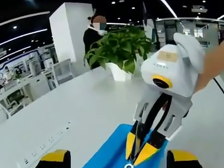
Looking through the camera, point (85, 24) is about 3.1 m away.
In this image, point (184, 25) is behind point (54, 19) by roughly 1.8 m.
The distance between the camera and point (52, 49) comes out to 4.9 m.
Measured in 3D, the distance from point (52, 49) to point (184, 25) is 6.5 m.
Point (45, 28) has a depth from the camera of 4.1 m.
